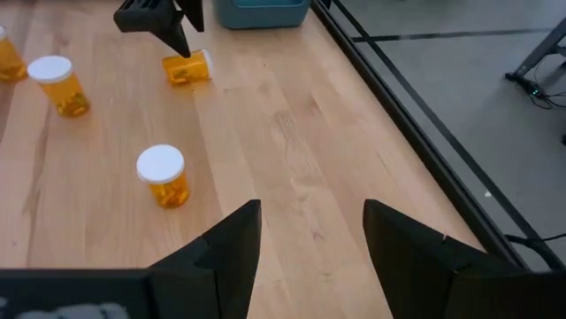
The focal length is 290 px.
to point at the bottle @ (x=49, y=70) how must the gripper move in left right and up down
Left 28.9 cm / up 3.8 cm.

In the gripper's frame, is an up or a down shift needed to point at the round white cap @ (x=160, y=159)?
Down.

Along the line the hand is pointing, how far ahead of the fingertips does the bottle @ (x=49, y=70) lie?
25.5 cm.

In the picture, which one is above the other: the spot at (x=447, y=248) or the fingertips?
The fingertips.

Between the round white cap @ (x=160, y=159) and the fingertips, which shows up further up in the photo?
The round white cap @ (x=160, y=159).

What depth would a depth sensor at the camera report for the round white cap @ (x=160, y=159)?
28.7 cm.

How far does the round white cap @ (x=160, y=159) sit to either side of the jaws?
Left 13.6 cm.

